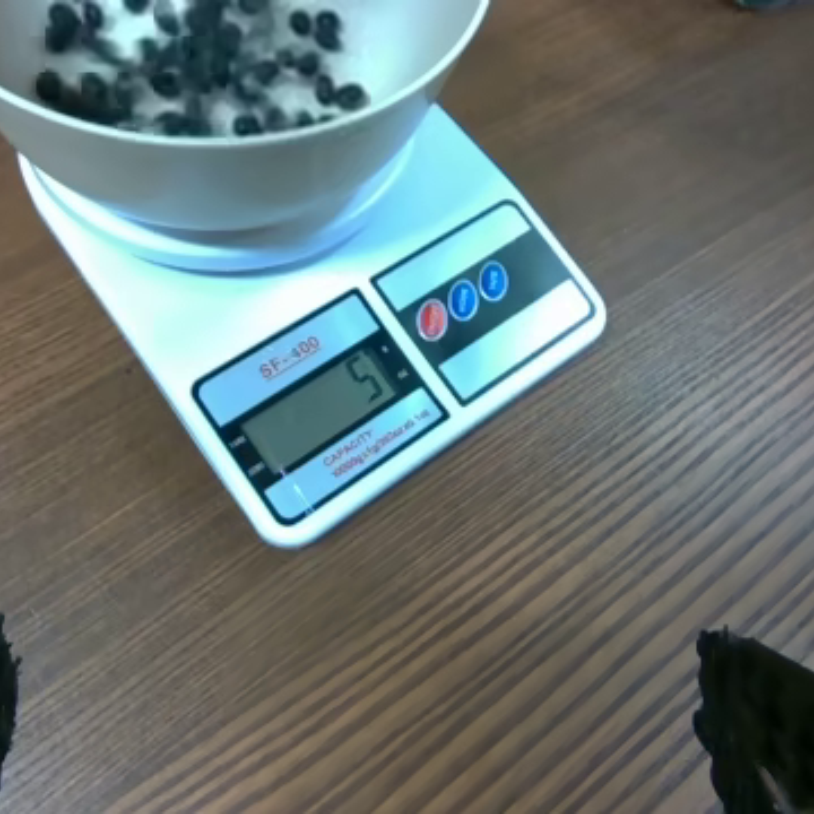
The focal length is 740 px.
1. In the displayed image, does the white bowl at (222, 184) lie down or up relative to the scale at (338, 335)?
Up
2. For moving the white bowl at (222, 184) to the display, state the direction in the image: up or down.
Down
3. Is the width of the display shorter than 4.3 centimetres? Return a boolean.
True
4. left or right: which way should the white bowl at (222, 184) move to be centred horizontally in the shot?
Right
